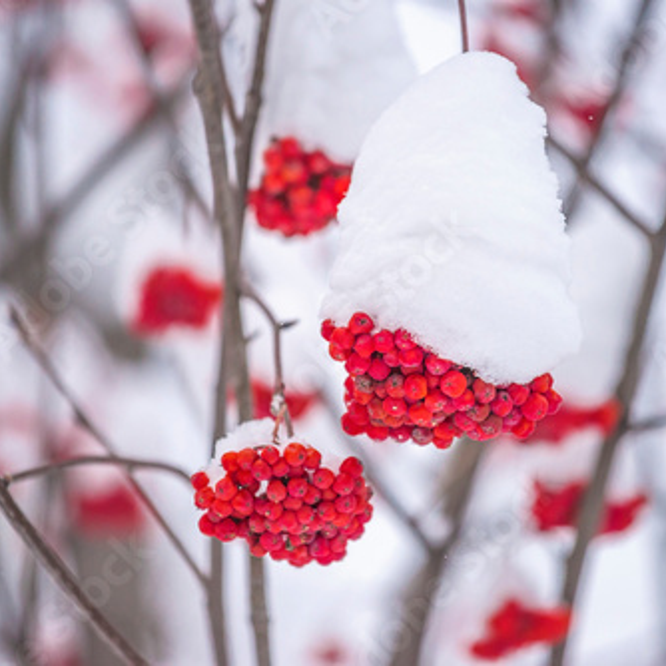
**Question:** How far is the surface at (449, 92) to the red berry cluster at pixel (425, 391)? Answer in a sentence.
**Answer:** That's roughly 3.9 in.

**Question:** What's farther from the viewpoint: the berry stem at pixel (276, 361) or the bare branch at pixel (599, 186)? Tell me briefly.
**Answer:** The bare branch, I'd say.

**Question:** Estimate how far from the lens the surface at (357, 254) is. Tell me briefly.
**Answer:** 15.6 in from the camera.

